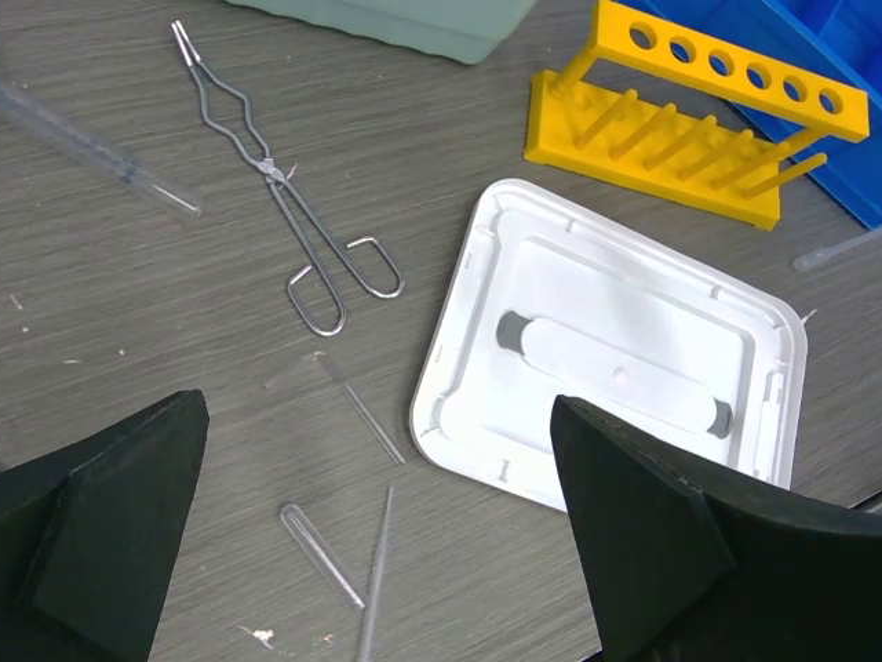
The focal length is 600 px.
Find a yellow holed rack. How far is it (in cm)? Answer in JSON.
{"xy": [604, 134], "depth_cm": 47.4}
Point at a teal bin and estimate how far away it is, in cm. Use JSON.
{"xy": [454, 28], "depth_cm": 42.6}
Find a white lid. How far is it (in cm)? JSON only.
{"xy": [637, 331], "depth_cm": 45.5}
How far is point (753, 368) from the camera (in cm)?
46.7
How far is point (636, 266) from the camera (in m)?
0.459
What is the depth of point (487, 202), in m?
0.438
